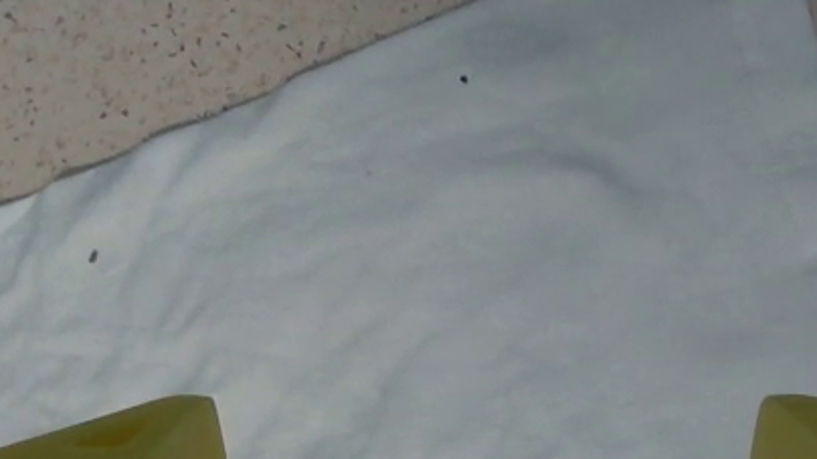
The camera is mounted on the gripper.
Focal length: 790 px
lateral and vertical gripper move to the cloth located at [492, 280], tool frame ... right by 0.1 in, then down by 2.4 in
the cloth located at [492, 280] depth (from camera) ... 8.7 in
